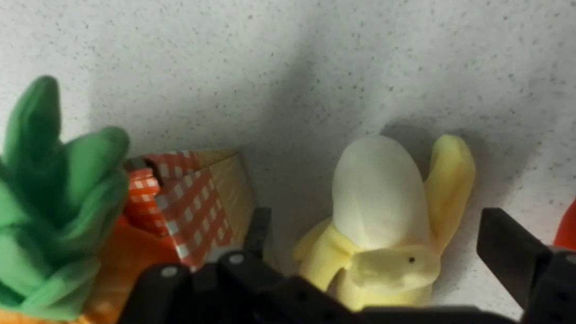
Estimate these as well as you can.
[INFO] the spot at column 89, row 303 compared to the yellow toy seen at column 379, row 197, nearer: spot at column 89, row 303
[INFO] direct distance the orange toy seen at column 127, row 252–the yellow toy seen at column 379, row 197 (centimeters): 10.7
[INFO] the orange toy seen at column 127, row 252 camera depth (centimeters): 15.4
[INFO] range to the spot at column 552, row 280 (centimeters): 9.5
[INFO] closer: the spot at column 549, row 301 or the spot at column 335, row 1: spot at column 549, row 301
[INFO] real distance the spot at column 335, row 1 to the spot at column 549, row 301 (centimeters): 15.9
